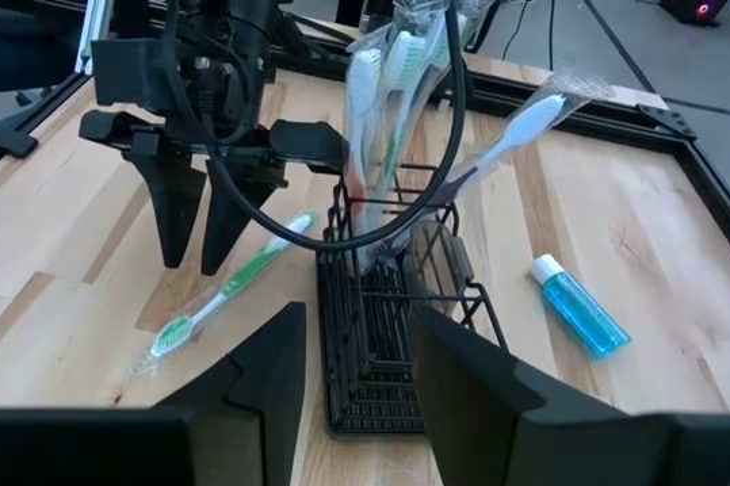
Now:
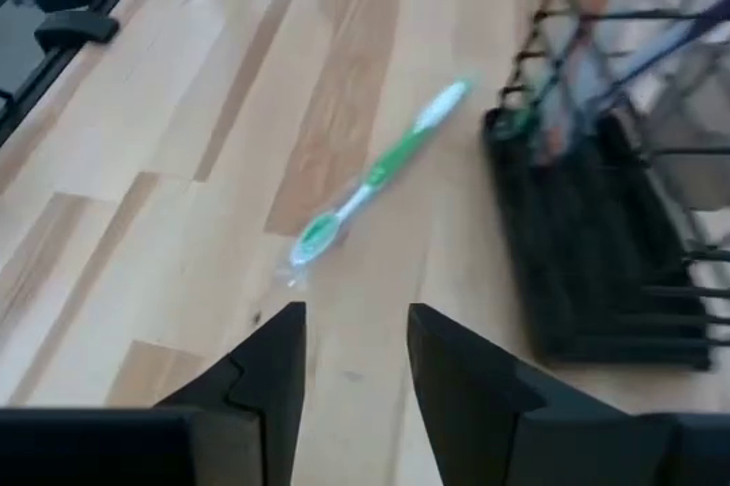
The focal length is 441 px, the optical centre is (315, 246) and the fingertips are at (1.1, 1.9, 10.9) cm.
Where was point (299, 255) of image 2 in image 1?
[156, 348]
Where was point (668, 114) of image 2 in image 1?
[426, 255]
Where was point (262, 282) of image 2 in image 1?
[125, 369]
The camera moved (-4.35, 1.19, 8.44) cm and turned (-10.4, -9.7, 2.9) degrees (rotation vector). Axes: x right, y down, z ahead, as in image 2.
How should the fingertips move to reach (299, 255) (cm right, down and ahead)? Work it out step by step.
Match in image 1: (156, 348)
Lens distortion: small
With the camera's turn undone = (156, 348) rotated by (10.4, 9.7, -2.9) degrees = (242, 269)
Parallax in x = 242 - 299 = -57 px
Pixels from centre = 242 - 315 = -73 px
Depth = (focal length * move right - pixels from centre * move ahead) / parallax = (441 * (-4.35) - (-73) * 8.44) / (-57) = (-1918.35 - (-616.12)) / (-57) = -1302.23 / (-57) = 22.8 cm
Right of the camera = (x - centre x) * depth / focal length = (299 - 315) * 22.8 / 441 = -0.8 cm
Down from the camera = (y - centre y) * depth / focal length = (255 - 246) * 22.8 / 441 = 0.5 cm
Offset = (right, down, depth) - fingertips = (-0.8, 0.5, 22.8) - (1.1, 1.9, 10.9) = (-1.9, -1.4, 11.9) cm
Between the fingers? no
